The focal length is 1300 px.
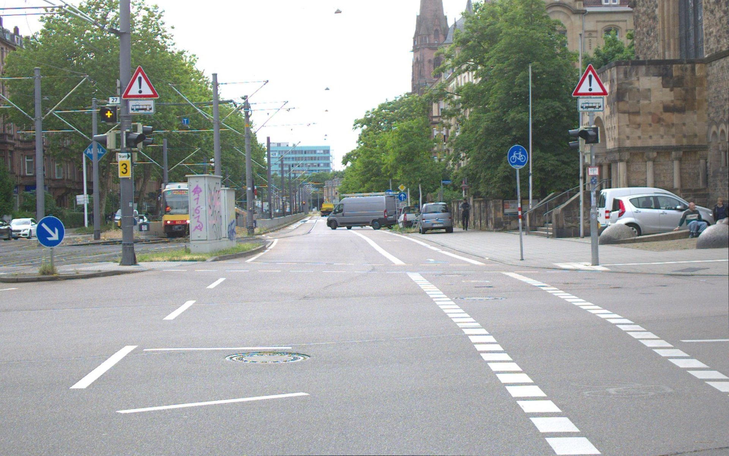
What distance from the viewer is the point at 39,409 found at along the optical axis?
9.38 metres

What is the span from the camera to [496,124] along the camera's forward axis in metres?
65.5

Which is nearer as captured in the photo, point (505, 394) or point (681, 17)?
point (505, 394)

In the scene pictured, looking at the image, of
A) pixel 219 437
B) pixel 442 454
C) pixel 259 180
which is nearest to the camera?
pixel 442 454

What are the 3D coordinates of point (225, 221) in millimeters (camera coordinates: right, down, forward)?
(-3646, -59, 34802)

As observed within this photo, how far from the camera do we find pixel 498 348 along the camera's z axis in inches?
503

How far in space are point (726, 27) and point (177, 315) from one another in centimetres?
3831

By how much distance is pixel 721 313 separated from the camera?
636 inches

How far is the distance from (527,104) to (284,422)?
58811 mm

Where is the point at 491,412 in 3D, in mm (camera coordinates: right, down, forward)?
(902, 1306, 9059)

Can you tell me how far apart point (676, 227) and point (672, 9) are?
1810 centimetres

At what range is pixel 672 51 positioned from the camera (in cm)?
5833

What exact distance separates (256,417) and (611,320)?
24.6 feet

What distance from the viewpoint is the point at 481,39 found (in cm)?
7295

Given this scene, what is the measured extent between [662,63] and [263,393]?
4389 centimetres

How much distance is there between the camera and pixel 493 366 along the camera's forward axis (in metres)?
11.5

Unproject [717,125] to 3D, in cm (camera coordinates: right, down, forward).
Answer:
(1405, -385, 5149)

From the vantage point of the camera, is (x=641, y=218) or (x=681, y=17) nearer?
(x=641, y=218)

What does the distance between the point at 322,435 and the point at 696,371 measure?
4.31 metres

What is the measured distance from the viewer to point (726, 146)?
51.1 metres

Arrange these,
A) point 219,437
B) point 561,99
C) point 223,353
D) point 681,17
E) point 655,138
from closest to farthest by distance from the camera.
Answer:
point 219,437, point 223,353, point 655,138, point 681,17, point 561,99

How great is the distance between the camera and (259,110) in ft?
196

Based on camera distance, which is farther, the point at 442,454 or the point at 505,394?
the point at 505,394
